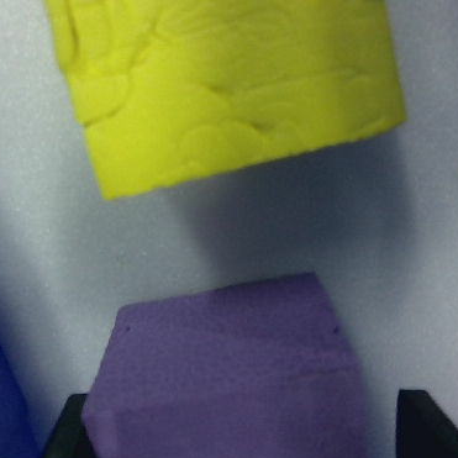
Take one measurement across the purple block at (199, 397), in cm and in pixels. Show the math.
Actual span: about 6.2 cm
Endpoints: (86, 405), (363, 387)
Span in the image = sqrt((363 - 86)^2 + (405 - 387)^2) = 278 px
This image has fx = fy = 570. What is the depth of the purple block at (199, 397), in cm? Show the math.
Depth = focal length * actual span / span in the image = 570 * 6.2 / 278 = 12.7 cm
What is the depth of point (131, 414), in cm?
12.7
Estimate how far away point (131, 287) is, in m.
0.174
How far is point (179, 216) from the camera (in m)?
0.170
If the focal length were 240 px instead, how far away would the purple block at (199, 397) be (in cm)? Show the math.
Depth = focal length * actual span / span in the image = 240 * 6.2 / 278 = 5.4 cm
